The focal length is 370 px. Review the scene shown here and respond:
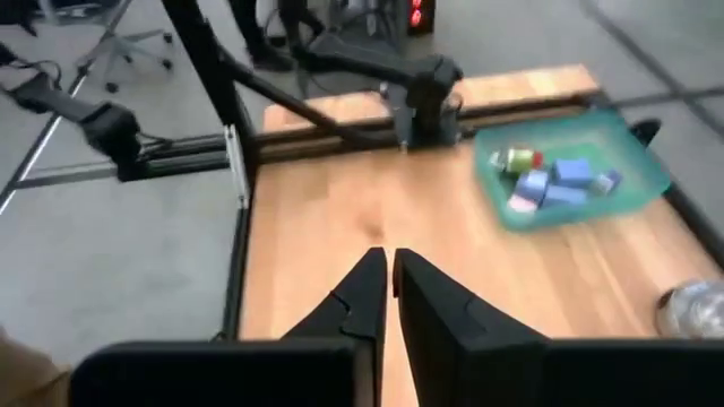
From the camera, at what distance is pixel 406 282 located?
9.3cm

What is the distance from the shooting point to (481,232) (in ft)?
2.009

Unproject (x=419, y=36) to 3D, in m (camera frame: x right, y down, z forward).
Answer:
(0.432, -1.205, 2.680)

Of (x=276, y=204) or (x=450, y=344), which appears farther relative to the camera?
(x=276, y=204)

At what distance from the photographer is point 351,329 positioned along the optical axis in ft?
0.198

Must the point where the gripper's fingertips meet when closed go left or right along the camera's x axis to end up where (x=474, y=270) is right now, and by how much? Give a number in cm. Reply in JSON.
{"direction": "right", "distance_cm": 16.8}

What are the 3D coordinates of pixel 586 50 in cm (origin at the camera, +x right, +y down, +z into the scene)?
(150.0, -99.9, 241.0)

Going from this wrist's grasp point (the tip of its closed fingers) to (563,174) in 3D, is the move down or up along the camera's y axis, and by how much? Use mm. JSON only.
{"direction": "up", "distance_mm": 64}

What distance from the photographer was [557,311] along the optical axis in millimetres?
521

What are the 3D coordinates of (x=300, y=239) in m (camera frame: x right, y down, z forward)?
(-0.104, 0.066, 0.638)

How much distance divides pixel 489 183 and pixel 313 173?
330 millimetres

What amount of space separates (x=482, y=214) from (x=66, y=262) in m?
1.901

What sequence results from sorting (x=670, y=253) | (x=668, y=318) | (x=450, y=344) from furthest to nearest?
(x=670, y=253)
(x=668, y=318)
(x=450, y=344)

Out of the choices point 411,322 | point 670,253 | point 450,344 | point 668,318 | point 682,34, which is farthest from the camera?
point 682,34

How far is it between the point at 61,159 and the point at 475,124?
2.422m

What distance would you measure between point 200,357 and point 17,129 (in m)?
3.224

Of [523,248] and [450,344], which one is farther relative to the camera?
[523,248]

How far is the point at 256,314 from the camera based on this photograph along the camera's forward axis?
1.847 feet

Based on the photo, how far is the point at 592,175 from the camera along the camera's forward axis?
24.77 inches

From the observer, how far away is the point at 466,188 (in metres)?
0.669

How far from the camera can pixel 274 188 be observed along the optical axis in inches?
28.16

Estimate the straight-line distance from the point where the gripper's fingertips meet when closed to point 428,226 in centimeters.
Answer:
53.1

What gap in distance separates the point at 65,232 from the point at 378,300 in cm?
225.1

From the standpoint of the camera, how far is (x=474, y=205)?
0.645 m

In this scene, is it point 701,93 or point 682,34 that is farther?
point 682,34

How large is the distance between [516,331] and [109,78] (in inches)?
128.60

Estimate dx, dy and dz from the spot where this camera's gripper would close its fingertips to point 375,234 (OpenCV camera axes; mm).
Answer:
(15, 39, 520)
